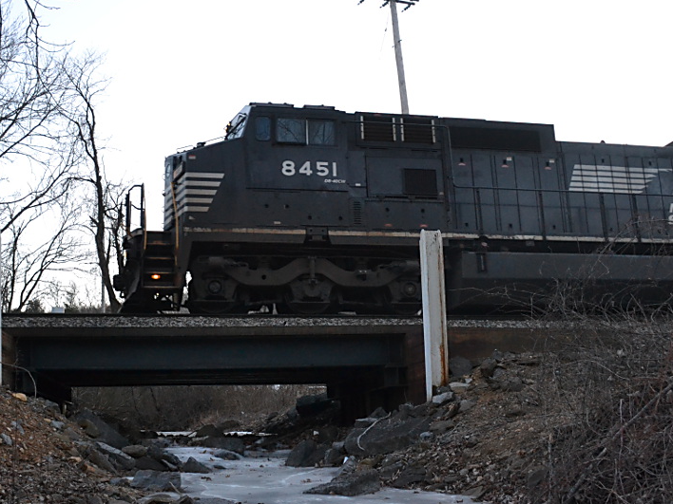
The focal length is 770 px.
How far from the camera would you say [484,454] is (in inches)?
291

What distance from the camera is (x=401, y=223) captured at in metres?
13.5

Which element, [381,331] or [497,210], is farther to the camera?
[497,210]

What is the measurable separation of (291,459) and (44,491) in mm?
4795

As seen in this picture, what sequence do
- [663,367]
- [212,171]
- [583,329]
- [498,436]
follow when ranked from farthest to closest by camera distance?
[212,171]
[498,436]
[583,329]
[663,367]

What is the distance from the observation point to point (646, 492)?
3978mm

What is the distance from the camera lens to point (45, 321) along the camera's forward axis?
33.1 ft

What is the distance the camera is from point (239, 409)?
2968 cm

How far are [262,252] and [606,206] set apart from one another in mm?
6720

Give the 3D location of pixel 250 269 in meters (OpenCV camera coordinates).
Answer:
(-1.44, 0.29, 12.83)

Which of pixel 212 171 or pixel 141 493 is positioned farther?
pixel 212 171

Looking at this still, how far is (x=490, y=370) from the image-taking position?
32.3 feet

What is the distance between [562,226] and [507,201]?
1.16 meters

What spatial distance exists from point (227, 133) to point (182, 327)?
4.99m

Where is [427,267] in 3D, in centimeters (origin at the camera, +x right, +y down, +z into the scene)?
(118, 20, 1007)

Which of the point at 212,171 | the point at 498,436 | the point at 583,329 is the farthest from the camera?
the point at 212,171

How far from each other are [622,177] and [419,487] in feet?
32.8

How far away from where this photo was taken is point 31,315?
1026cm

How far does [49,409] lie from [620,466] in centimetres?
709

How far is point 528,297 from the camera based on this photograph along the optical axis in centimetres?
1353

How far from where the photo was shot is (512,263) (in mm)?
13401

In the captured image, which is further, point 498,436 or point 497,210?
point 497,210

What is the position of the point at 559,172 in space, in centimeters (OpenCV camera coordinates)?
(423, -152, 1487)
